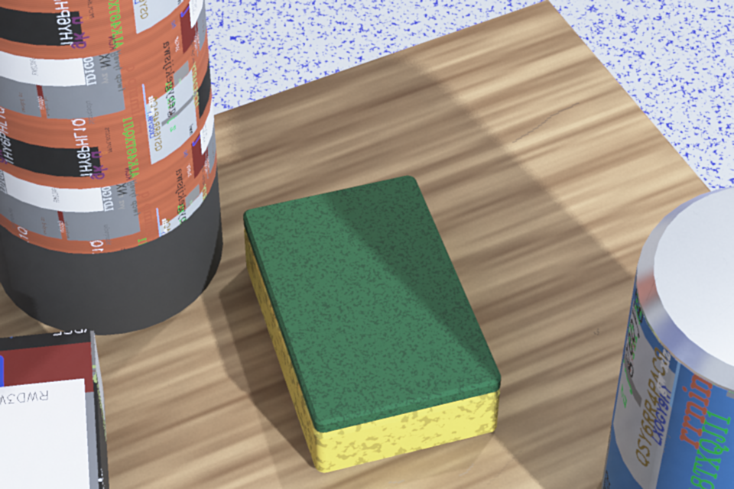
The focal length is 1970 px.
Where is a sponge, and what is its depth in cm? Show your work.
Position in the image: (370, 323)
Endpoints: (276, 352), (463, 288)
Apparent size = √((463 - 276)² + (352 - 288)²) = 198 px
Actual size ≈ 6.2 cm
Distance = focal length × actual size / apparent size = 1970 × 6.2 / 198 = 61.7 cm
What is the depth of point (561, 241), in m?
0.662
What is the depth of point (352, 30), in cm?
213.0
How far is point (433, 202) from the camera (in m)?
0.673
